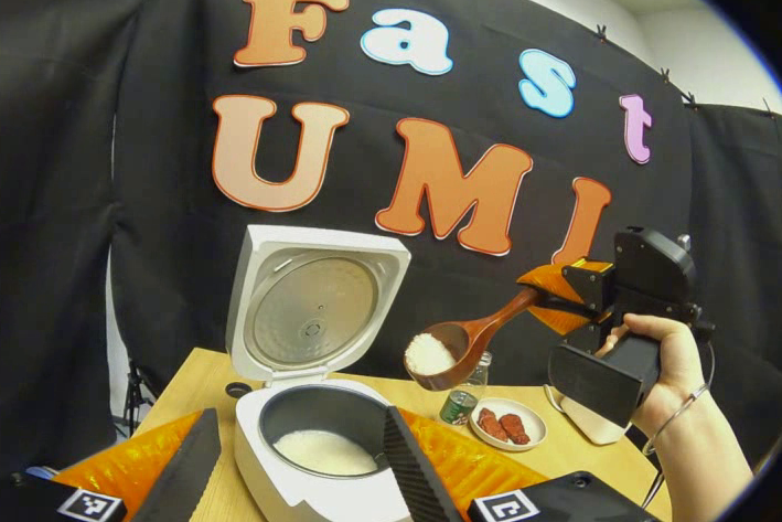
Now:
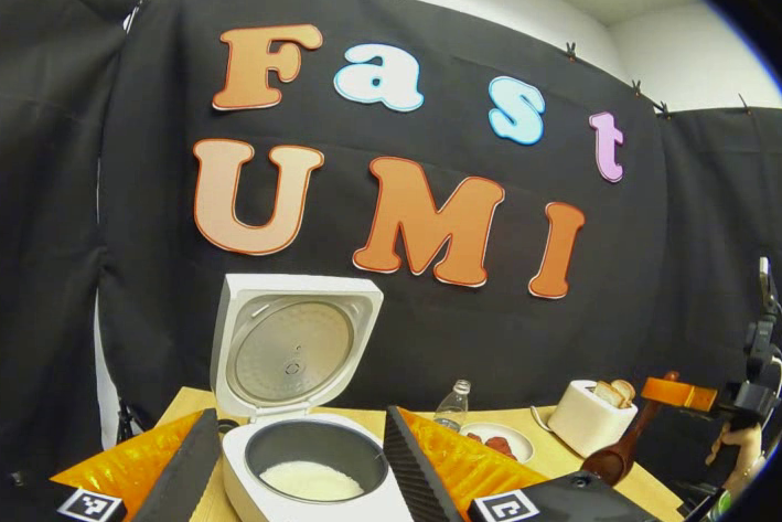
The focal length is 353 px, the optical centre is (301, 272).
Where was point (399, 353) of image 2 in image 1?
[422, 318]
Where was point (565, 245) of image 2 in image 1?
[590, 221]
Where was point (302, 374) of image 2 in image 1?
[322, 336]
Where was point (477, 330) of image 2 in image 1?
[497, 302]
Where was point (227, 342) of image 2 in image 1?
[246, 298]
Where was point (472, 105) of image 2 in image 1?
[502, 74]
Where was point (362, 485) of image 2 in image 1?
[377, 459]
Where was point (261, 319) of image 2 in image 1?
[284, 274]
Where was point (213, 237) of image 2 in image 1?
[231, 193]
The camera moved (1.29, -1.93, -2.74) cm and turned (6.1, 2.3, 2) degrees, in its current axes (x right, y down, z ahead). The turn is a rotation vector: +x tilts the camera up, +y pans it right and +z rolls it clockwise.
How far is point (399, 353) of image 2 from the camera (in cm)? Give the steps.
In image 1: (422, 318)
Lens distortion: too large to triangulate
Depth by eye: about 90.2 cm
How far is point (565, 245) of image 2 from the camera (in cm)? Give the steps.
In image 1: (590, 221)
Lens distortion: too large to triangulate
Depth by eye: about 82.6 cm
